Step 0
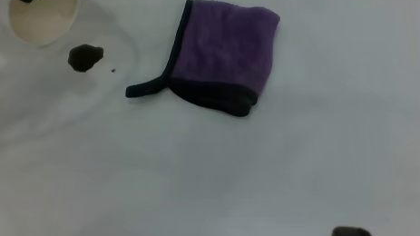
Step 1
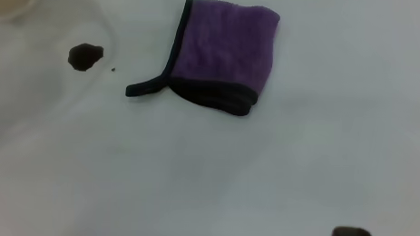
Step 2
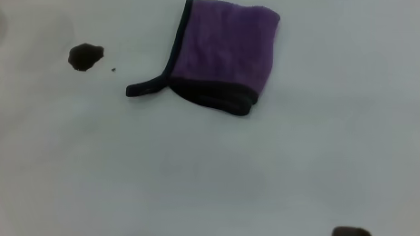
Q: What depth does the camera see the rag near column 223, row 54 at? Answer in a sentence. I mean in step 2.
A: The distance from the camera to the rag near column 223, row 54 is 57.9cm.
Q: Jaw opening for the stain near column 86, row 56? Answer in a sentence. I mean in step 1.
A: Edge to edge, the stain near column 86, row 56 spans 3.5cm.
